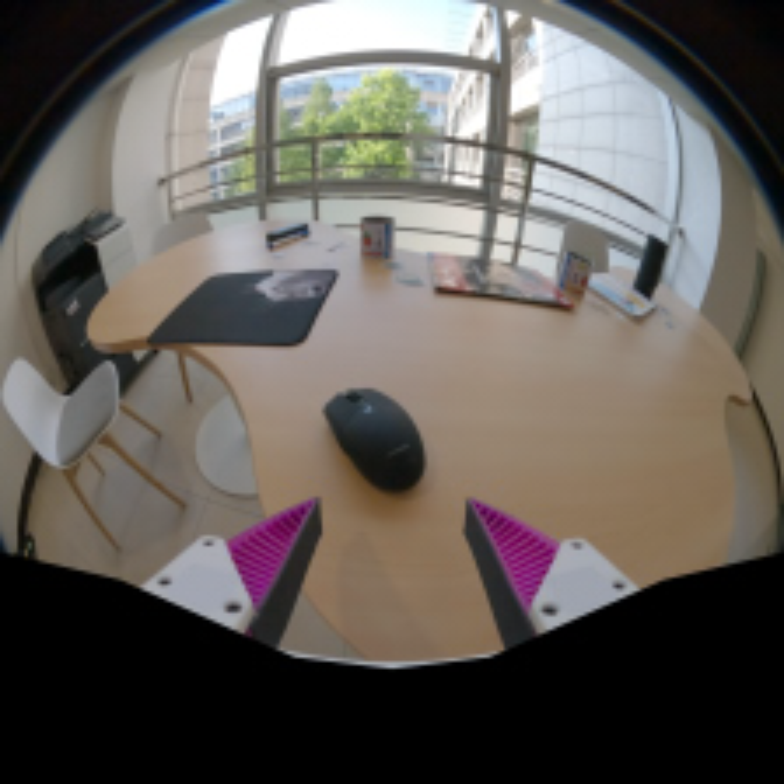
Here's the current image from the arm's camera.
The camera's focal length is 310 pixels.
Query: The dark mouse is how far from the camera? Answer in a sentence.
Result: That's 23.5 cm.
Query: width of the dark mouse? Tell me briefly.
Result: Around 5.9 cm across.
